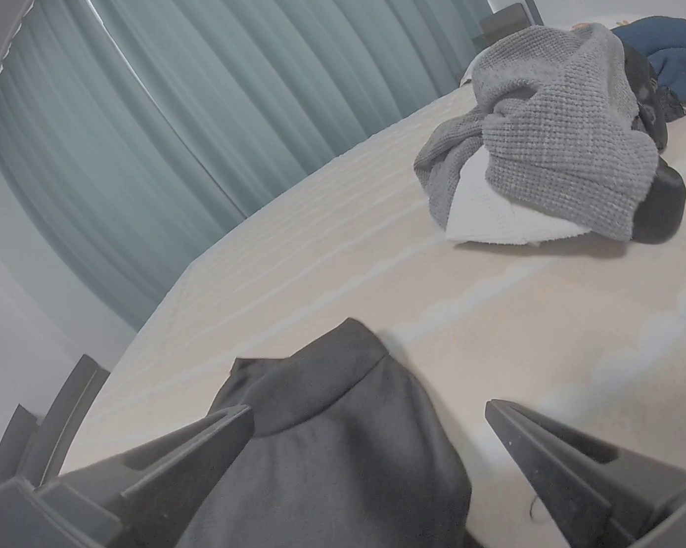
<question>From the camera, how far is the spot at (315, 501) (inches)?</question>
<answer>4 inches</answer>
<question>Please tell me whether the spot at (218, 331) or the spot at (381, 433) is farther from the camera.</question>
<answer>the spot at (218, 331)</answer>
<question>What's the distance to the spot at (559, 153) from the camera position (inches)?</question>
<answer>3 inches</answer>
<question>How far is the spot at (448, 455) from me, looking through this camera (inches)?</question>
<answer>3 inches</answer>
